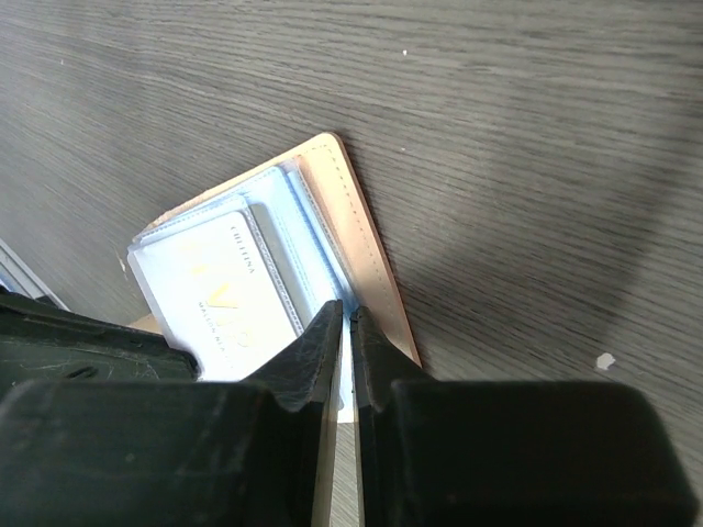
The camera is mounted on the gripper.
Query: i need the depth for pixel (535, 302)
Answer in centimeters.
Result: 11.2
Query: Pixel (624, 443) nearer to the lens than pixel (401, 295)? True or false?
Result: true
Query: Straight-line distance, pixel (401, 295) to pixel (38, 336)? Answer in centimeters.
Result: 12.7
